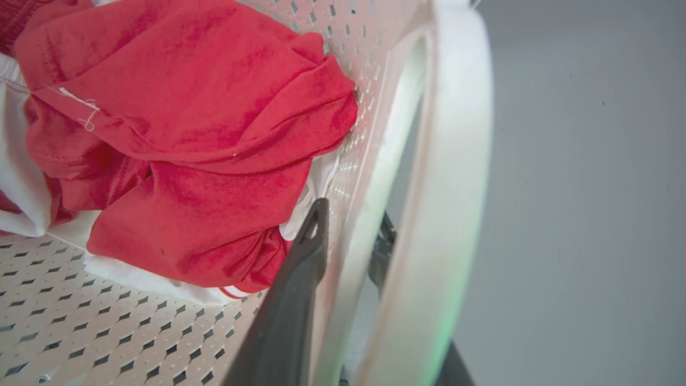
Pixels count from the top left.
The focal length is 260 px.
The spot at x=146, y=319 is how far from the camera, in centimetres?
17.8
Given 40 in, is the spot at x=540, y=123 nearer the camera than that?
yes
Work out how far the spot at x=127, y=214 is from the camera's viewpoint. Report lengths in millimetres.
180
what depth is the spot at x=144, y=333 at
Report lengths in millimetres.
169
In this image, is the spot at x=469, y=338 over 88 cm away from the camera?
no
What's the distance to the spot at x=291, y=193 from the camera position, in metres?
0.201
